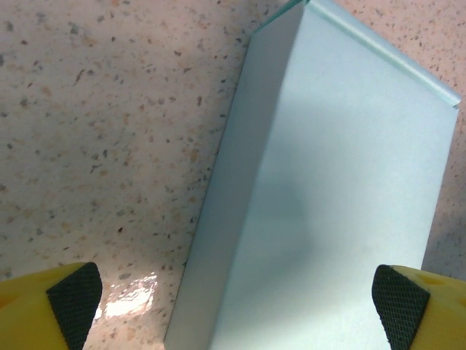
### Aligning with the box at pixel (328,197). Lateral correction? Vertical correction? In inches, please. Answer in JSON. Positive means left and down.
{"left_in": -1.4, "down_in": -0.6}

### Find the depth of the box at pixel (328,197). In inches, please. Answer in JSON.
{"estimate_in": 4.4}

